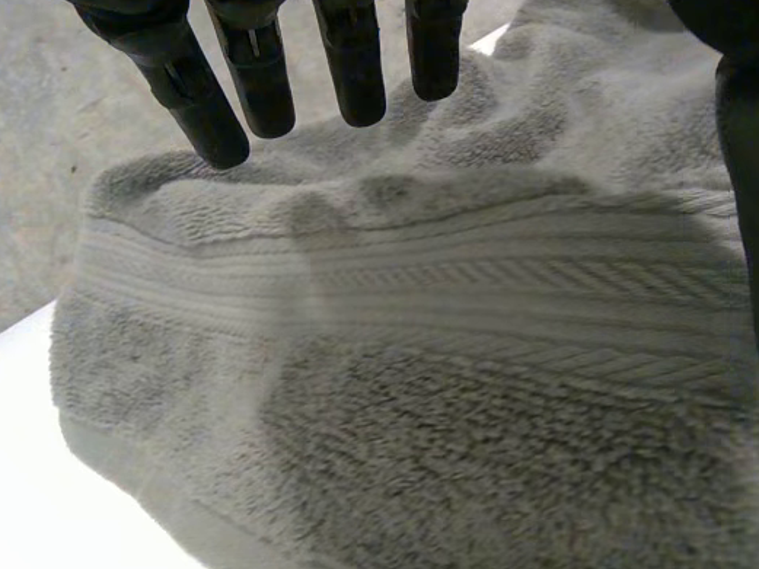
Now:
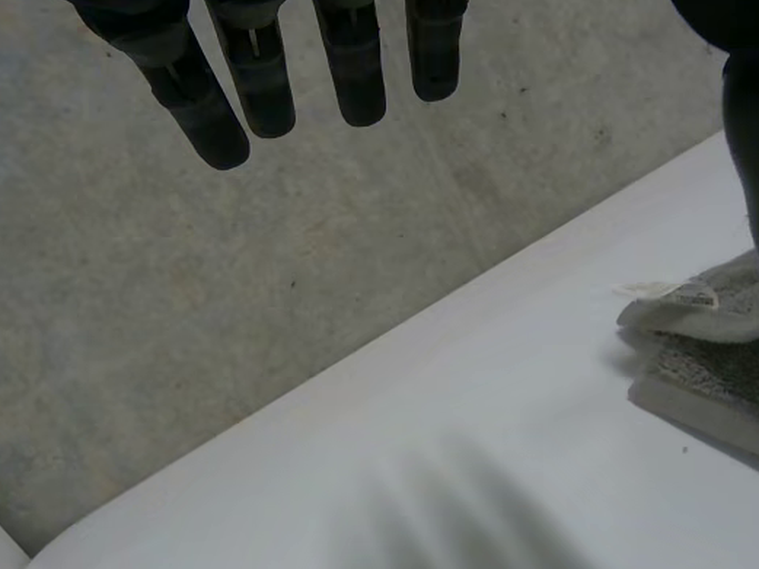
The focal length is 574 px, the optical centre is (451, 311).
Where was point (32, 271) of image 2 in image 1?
out of view
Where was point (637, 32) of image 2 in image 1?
out of view
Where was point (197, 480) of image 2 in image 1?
out of view
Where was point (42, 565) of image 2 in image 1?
out of view
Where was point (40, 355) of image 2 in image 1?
out of view
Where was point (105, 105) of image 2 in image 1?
out of view
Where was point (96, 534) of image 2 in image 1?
out of view
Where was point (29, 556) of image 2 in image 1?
out of view
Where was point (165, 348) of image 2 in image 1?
out of view
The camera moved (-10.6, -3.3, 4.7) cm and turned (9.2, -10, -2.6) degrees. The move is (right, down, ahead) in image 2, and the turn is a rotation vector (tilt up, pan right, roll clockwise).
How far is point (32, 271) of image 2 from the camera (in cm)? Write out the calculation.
In image 1: out of view, so can't triangulate
Estimated depth ≈ 53.0 cm
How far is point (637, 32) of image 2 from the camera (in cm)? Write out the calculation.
In image 1: out of view, so can't triangulate
Estimated depth ≈ 71.0 cm
